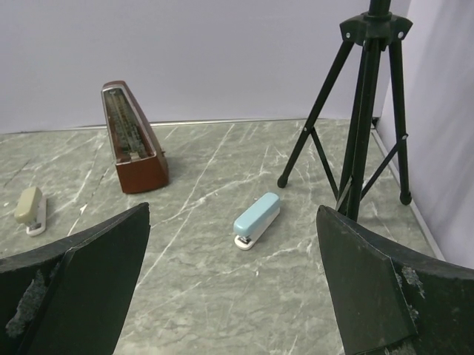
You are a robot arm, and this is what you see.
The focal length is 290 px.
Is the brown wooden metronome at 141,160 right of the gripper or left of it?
Left

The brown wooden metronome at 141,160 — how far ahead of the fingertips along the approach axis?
11.5in

